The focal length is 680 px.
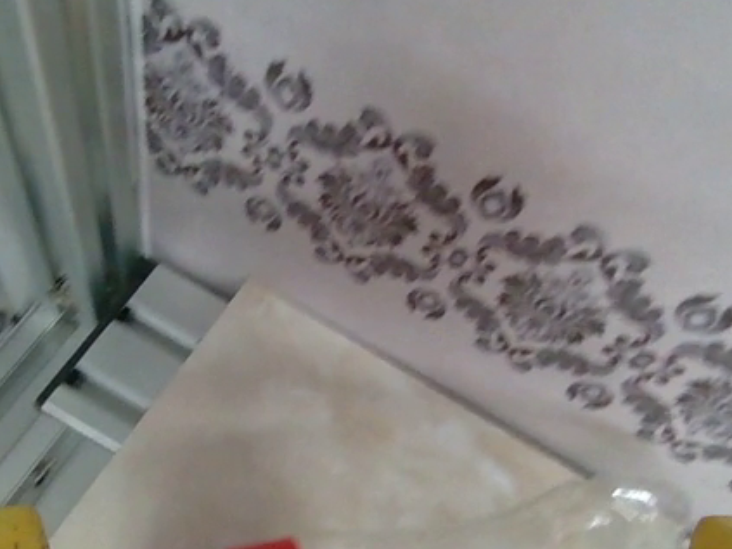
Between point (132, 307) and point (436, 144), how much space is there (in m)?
0.146

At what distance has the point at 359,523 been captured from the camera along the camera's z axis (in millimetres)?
218

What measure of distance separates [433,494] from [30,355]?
156mm

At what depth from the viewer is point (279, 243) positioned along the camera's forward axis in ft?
0.741

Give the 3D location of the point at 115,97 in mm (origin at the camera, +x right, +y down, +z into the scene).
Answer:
(-71, -50, 194)

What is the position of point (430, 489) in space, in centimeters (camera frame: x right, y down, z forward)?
(2.2, 7.3, 23.0)

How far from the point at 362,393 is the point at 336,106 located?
0.110 meters

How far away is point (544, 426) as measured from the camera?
0.776 ft

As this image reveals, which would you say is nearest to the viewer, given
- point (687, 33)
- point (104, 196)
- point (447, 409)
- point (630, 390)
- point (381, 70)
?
point (687, 33)

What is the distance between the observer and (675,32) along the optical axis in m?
0.121

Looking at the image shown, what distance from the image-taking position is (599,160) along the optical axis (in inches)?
5.82

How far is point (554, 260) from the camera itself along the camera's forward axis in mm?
176

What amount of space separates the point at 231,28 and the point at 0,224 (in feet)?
0.366

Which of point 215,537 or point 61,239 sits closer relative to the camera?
point 215,537

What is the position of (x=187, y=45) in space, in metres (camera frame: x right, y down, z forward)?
(-0.046, -0.059, 0.176)

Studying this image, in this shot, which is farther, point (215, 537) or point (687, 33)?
point (215, 537)

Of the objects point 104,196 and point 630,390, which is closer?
point 630,390

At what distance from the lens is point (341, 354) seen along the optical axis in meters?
0.247

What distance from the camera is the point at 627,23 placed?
12.4 centimetres

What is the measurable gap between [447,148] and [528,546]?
0.142 meters

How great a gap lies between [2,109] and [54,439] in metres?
0.112

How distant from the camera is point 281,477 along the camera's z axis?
22.0cm

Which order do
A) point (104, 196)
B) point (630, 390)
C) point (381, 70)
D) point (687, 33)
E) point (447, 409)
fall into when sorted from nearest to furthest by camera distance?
1. point (687, 33)
2. point (381, 70)
3. point (630, 390)
4. point (104, 196)
5. point (447, 409)
